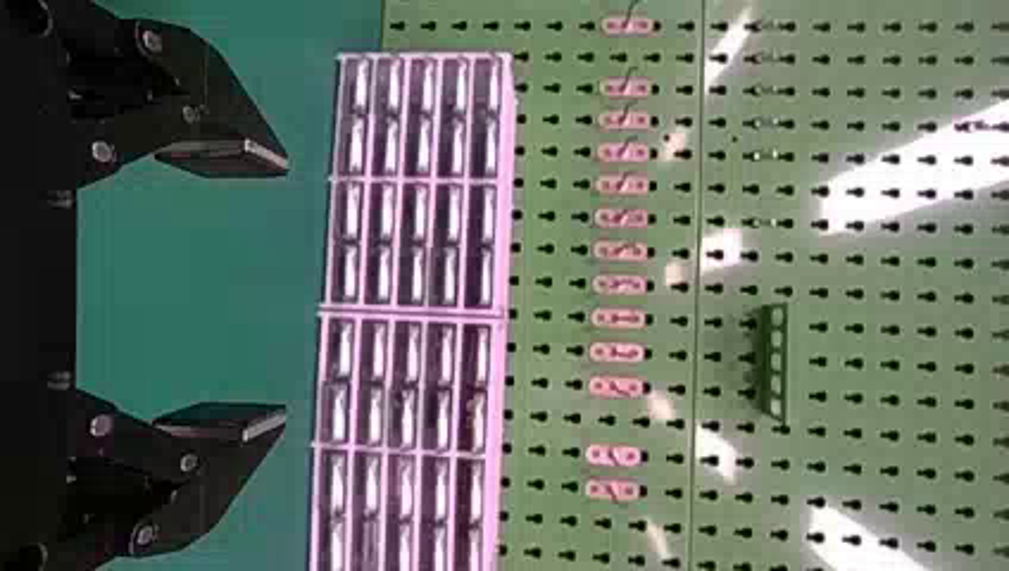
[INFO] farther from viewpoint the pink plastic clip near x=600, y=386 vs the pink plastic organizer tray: the pink plastic clip
